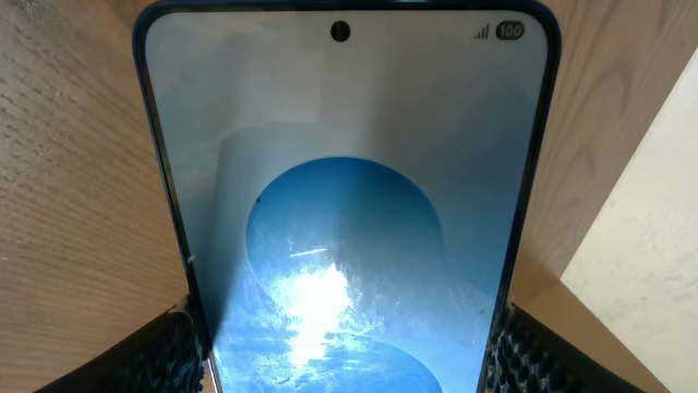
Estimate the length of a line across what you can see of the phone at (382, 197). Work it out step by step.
True size ~ 7.6 cm
Edges: (168, 197), (528, 197)
Size in the image = 528 - 168 = 360 px
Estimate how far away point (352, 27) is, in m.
0.06
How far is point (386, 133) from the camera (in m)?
0.07
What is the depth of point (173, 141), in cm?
7.0
